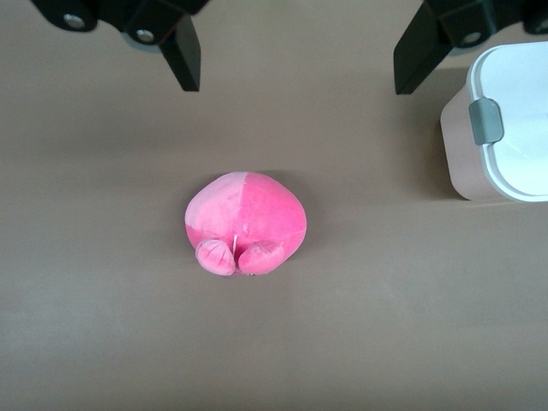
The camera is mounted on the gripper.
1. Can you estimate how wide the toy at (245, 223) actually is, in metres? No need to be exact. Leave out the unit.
0.18
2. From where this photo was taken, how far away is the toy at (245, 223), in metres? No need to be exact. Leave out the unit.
0.45
